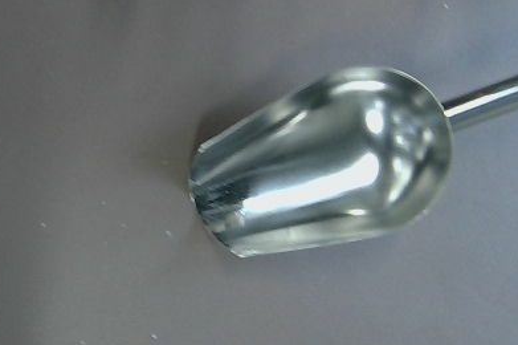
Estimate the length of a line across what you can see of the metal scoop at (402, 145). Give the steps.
Physical size ~ 8.6 cm
Opposite edges: (365, 68), (431, 204)
Size in the image = sqrt((431 - 365)**2 + (204 - 68)**2) = 151 px
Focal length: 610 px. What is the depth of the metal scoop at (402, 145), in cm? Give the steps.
Distance = focal length * physical size / size in the image = 610 * 8.6 / 151 = 34.7 cm
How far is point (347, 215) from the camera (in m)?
0.36
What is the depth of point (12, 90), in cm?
36.1
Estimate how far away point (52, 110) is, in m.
0.36
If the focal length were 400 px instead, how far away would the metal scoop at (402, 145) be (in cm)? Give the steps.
Distance = focal length * physical size / size in the image = 400 * 8.6 / 151 = 22.8 cm
